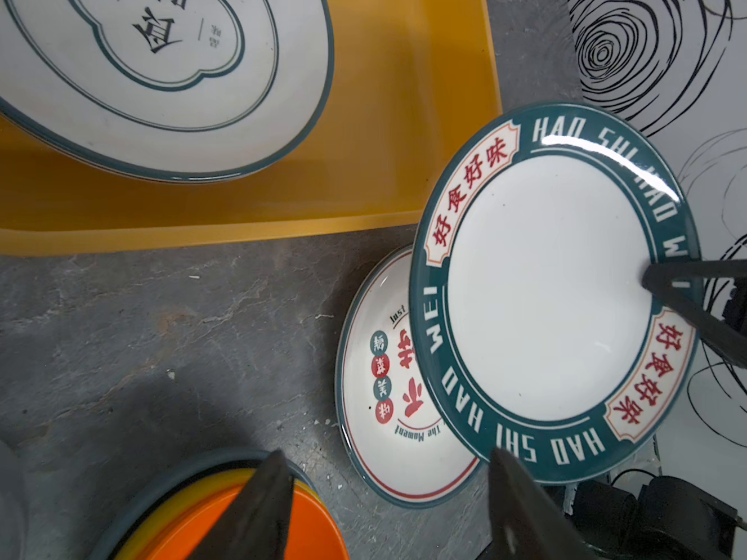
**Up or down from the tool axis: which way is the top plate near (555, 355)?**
To aim directly at the top plate near (555, 355), the end effector must shift, in its own frame, down.

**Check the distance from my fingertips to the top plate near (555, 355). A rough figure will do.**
Measured at the fingertips, my distance to the top plate near (555, 355) is 0.17m.

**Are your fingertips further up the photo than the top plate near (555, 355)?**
No.

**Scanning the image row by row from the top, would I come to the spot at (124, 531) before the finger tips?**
No.

